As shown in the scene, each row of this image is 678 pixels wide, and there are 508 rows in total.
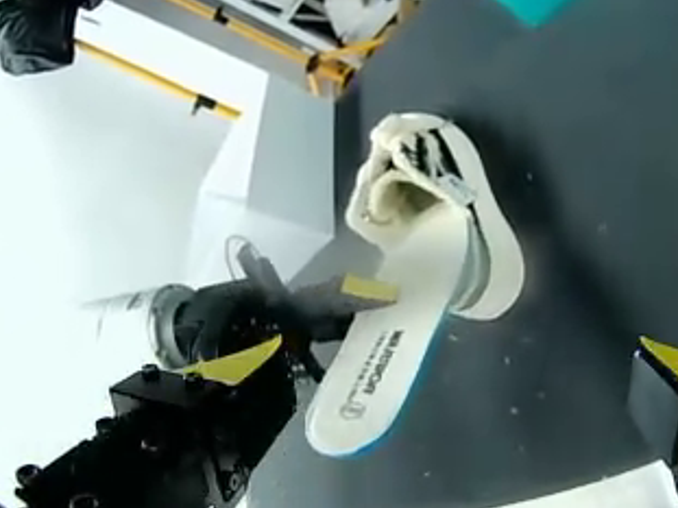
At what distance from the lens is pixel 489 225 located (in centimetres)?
36.4

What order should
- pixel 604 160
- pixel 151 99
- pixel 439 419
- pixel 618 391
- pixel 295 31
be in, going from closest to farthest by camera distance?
pixel 618 391 → pixel 604 160 → pixel 439 419 → pixel 151 99 → pixel 295 31

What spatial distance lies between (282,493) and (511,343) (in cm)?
49.8

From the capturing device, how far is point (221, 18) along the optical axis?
2007 millimetres

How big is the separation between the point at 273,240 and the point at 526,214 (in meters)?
0.403

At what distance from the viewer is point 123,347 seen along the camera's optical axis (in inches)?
14.96

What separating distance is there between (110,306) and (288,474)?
0.393m

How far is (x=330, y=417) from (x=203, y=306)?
15.7 cm

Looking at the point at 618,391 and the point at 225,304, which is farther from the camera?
the point at 225,304

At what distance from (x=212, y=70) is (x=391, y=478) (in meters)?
2.246

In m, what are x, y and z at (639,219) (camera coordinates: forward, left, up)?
(0.267, -0.204, 0.020)

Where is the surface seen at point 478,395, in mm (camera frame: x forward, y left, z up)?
(368, -112, -123)

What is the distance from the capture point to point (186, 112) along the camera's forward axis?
2.079 metres

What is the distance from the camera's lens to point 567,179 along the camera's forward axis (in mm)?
332

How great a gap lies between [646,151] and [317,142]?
1.820 ft

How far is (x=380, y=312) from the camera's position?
32.8 centimetres

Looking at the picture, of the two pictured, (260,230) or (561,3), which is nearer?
(561,3)

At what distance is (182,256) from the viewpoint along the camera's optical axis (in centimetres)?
186.2

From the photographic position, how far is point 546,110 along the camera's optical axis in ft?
1.210

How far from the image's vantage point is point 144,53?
203.7 centimetres

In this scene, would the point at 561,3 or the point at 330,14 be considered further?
the point at 330,14

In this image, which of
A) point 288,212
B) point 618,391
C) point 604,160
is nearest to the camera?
point 618,391

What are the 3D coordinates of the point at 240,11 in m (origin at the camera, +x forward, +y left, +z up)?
(2.304, 0.622, 1.301)
